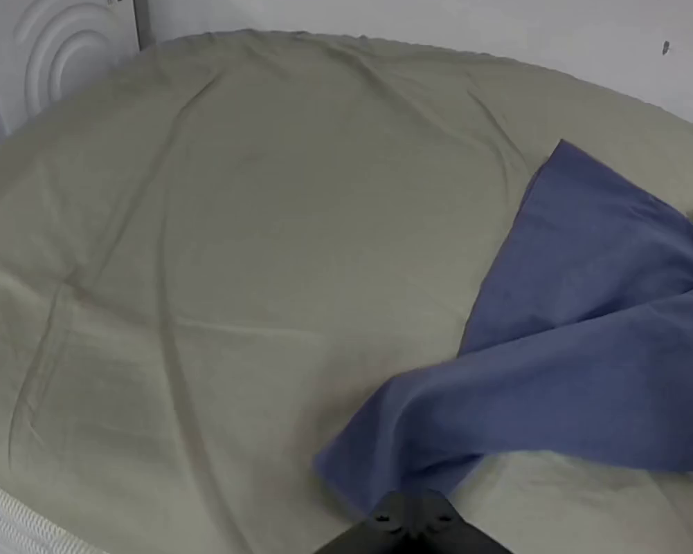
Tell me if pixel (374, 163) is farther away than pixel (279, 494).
yes
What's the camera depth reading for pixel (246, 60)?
27.7in
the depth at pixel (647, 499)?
6.1in
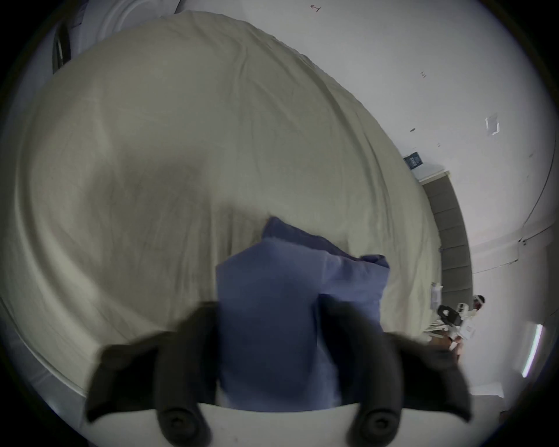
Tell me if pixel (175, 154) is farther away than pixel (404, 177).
no
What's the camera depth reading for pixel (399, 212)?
15.6in
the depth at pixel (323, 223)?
8.1in
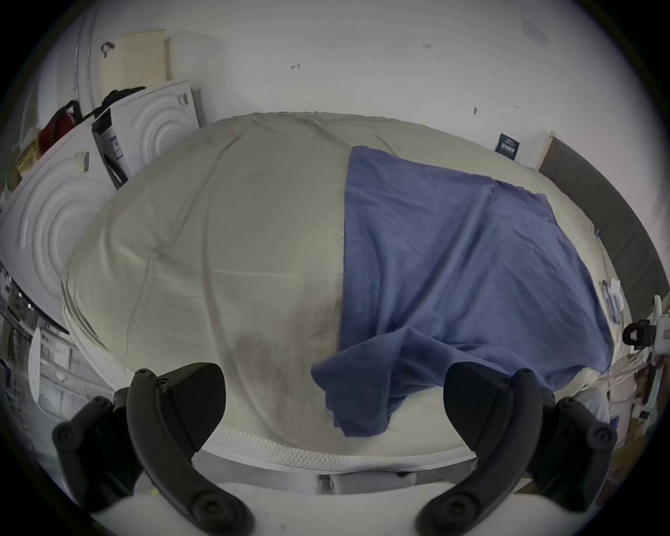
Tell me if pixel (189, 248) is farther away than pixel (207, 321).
yes
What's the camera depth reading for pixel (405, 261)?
8.4in
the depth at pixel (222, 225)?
9.5in
